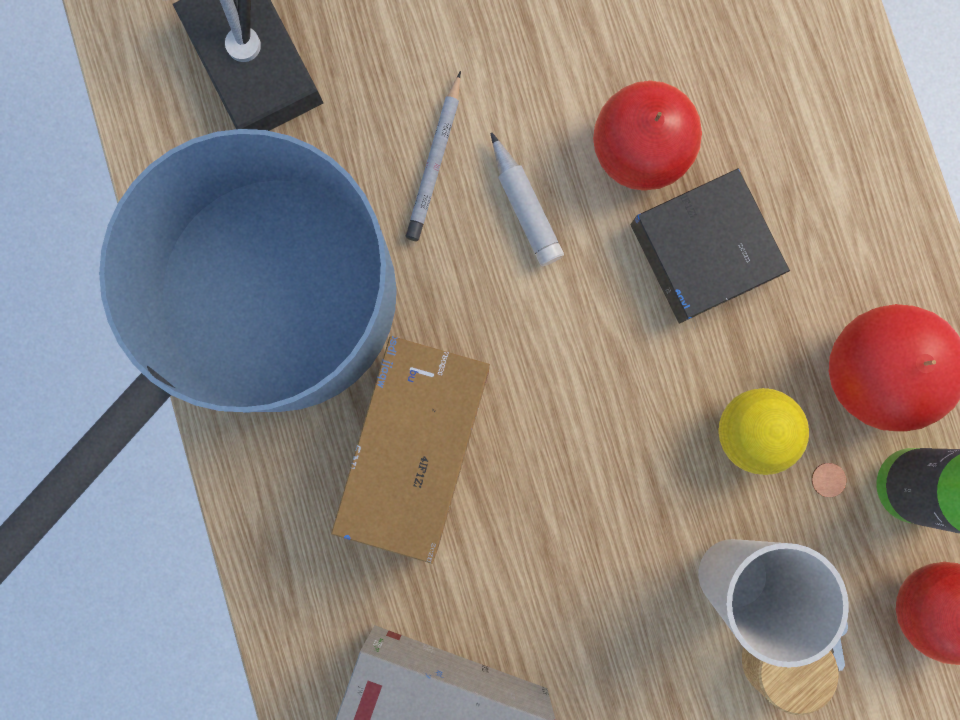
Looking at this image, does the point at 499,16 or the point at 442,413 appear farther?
the point at 499,16

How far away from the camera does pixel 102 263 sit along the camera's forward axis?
1.751 feet

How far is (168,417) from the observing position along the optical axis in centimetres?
148.2

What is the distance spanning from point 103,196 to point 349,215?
105.0 cm

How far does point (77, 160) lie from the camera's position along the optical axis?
59.72 inches

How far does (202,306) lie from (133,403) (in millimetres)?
117

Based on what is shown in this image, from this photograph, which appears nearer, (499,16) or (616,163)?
(616,163)

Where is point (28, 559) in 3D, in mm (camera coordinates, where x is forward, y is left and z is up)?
(1463, 734, -324)

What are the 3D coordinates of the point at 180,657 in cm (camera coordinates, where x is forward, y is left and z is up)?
(145.0, 48.2, -47.9)

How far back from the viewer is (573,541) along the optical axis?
61.4 cm

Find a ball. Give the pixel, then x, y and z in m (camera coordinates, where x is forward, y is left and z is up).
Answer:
(763, 431), at (0.564, -0.178, -0.045)

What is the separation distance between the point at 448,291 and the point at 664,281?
148 mm

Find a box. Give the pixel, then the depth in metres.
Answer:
(709, 245), 0.602 metres

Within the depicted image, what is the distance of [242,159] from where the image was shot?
0.583m

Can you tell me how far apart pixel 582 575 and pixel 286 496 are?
0.209 metres

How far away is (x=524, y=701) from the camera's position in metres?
0.554

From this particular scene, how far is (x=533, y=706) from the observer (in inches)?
21.66

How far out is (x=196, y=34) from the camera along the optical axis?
24.19 inches

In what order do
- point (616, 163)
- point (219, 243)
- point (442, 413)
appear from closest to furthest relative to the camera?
point (442, 413)
point (616, 163)
point (219, 243)
